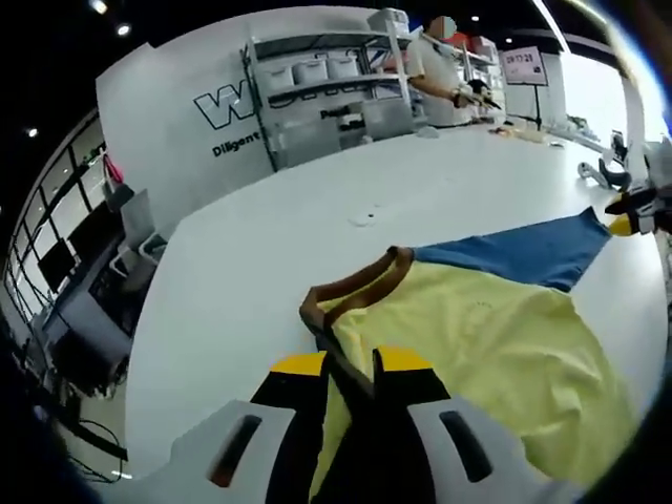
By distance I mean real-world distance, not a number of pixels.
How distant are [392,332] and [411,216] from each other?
0.710 feet

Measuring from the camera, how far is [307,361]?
0.093 metres

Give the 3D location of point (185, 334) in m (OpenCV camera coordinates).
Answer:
(-0.214, 0.113, 0.234)

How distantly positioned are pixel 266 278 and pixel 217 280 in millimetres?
98

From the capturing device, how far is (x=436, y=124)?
116.6 cm

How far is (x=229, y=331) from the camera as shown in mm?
229

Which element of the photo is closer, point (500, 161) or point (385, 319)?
point (385, 319)

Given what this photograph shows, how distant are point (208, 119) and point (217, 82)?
1.418 feet

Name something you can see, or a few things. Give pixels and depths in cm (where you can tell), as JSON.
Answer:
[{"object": "white tabletop", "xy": [272, 242], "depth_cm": 37.6}, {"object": "blue sleeve", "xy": [515, 252], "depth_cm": 22.1}, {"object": "garment", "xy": [494, 337], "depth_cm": 15.1}, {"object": "shelves", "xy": [318, 86]}]

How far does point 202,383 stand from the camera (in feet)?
0.567

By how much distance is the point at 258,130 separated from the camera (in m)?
2.037

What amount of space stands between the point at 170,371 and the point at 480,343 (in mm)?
341

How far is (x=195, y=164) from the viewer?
1834mm

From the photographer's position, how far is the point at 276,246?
1.181ft

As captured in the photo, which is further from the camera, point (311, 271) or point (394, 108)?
point (394, 108)

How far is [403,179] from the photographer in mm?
487

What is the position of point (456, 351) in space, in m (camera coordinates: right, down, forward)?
(0.095, 0.082, 0.154)
